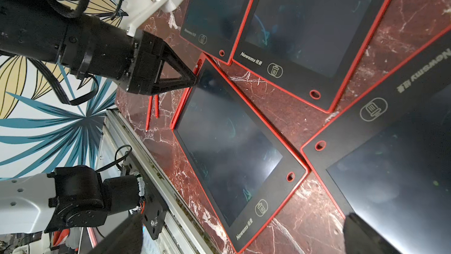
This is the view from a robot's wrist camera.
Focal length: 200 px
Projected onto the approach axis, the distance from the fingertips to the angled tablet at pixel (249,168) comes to five inches.
